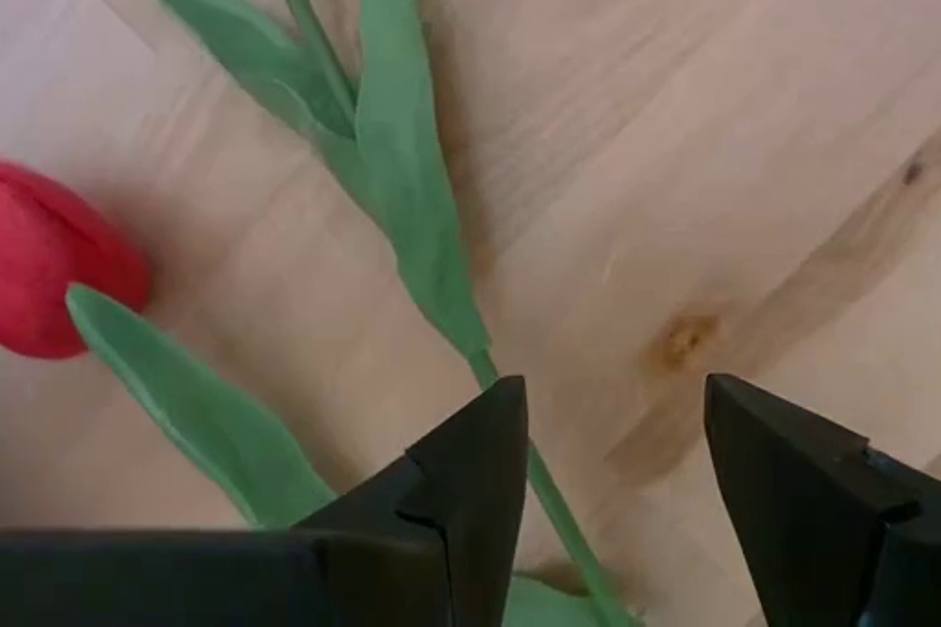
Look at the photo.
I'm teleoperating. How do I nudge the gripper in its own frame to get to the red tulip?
Left: 12.1 cm; up: 2.2 cm; forward: 2.3 cm.
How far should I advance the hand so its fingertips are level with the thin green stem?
1.5 cm.
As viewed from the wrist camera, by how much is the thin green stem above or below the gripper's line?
Down: 3.2 cm.
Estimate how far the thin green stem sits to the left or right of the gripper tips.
Left: 1.2 cm.
